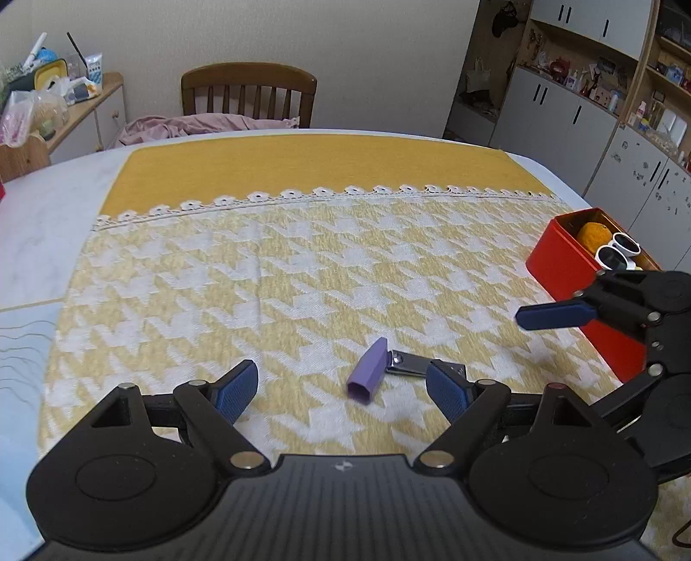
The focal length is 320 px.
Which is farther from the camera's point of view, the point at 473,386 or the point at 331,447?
the point at 331,447

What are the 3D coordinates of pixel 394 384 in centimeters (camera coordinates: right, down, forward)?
(3.3, 6.2, 19.9)

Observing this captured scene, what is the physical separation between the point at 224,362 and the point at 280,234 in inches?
5.19

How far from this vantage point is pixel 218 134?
0.422 m

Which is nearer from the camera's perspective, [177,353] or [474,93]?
[177,353]

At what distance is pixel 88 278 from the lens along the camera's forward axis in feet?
0.702

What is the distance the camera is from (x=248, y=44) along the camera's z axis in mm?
797

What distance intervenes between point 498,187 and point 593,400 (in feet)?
1.120

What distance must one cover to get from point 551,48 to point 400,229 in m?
2.863

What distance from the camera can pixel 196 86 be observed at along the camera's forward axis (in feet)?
2.661

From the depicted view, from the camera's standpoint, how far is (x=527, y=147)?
6.668ft

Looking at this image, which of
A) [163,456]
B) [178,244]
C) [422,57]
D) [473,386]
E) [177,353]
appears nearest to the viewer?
[163,456]

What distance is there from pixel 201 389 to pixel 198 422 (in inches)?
1.22

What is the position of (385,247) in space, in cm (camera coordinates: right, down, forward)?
(3.9, -3.6, 29.1)

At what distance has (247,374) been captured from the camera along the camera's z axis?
13.0cm

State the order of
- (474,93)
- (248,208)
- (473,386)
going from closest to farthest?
1. (473,386)
2. (248,208)
3. (474,93)

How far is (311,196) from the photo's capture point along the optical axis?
0.330 m

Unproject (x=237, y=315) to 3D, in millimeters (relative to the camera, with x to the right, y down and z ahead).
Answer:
(-74, 19, 217)

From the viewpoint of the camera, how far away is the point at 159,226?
26.7cm

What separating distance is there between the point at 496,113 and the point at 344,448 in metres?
3.002

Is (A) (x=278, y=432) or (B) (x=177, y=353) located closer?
(A) (x=278, y=432)

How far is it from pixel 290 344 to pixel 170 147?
1.177 ft

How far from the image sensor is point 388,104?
1130 mm
